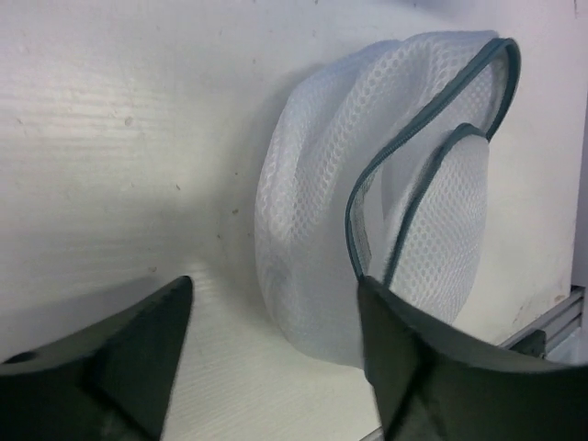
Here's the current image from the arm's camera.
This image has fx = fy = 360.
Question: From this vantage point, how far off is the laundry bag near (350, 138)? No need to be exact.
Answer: Maybe 0.16 metres.

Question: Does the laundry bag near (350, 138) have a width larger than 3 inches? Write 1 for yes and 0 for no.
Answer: 1

